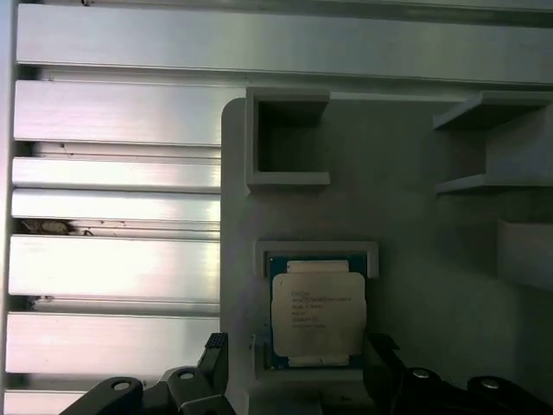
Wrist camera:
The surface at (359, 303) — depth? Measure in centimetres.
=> It's roughly 15.6 centimetres from the lens.
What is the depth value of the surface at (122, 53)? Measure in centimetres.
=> Somewhere near 17.6 centimetres.
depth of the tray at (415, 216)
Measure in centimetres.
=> I'd say 17.1 centimetres.
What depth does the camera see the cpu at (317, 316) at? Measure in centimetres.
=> 15.5 centimetres, roughly.
